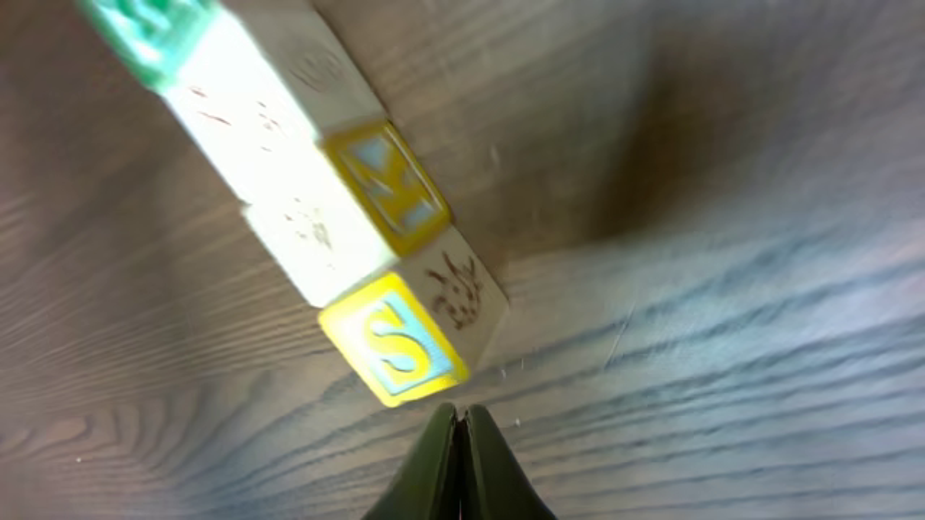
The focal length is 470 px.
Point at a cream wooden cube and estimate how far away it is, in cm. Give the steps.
Position in the image: (412, 325)
Edge pixels: (387, 271), (459, 381)
Size in pixels = sqrt((459 - 387)^2 + (381 - 271)^2) = 131 px
Actual size ≈ 2.9 cm
Distance = focal length * actual size / size in pixels = 470 * 2.9 / 131 = 10.4 cm
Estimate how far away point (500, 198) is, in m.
0.118
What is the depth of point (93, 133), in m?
0.170
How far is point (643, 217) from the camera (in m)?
0.107
